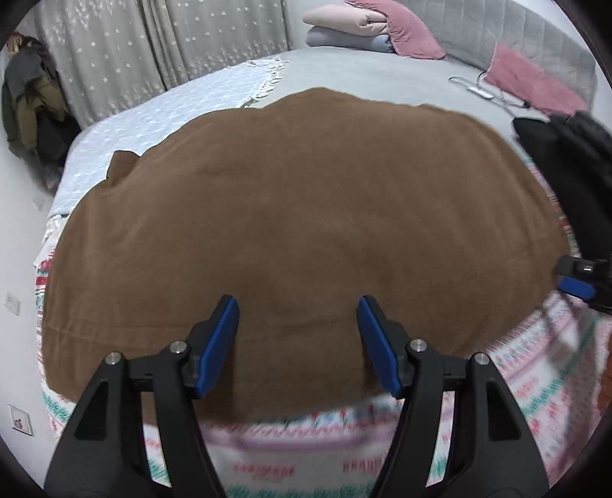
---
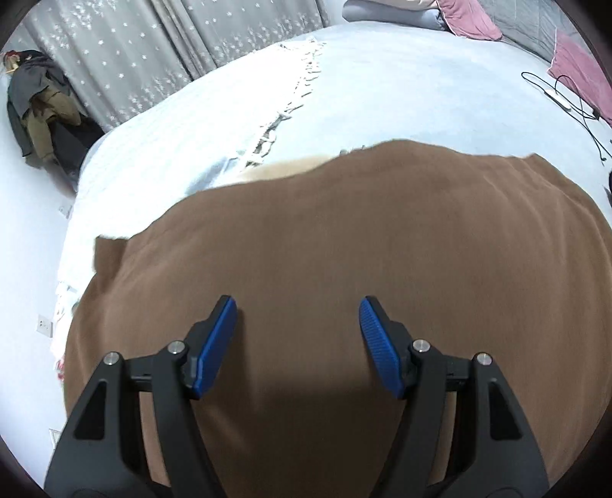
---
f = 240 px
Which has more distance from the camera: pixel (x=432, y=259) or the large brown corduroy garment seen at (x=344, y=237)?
the large brown corduroy garment seen at (x=344, y=237)

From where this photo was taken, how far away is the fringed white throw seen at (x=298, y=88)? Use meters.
~0.375 metres

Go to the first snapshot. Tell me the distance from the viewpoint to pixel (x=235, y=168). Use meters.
~0.193 metres

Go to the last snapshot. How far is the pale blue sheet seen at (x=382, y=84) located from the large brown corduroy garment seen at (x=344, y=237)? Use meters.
~0.356 metres

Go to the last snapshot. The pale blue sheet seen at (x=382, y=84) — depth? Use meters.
~0.326 metres

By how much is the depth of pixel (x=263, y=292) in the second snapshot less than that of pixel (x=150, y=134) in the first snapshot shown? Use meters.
0.313 metres

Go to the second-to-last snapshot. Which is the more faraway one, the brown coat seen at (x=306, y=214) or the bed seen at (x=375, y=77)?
the bed

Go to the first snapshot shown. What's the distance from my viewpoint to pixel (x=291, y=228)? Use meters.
~0.148 metres

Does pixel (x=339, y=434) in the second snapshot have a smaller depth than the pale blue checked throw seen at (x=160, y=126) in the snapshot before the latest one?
yep

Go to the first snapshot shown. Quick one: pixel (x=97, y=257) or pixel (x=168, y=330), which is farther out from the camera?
pixel (x=97, y=257)

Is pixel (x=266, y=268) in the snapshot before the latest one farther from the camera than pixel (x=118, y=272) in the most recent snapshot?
nope

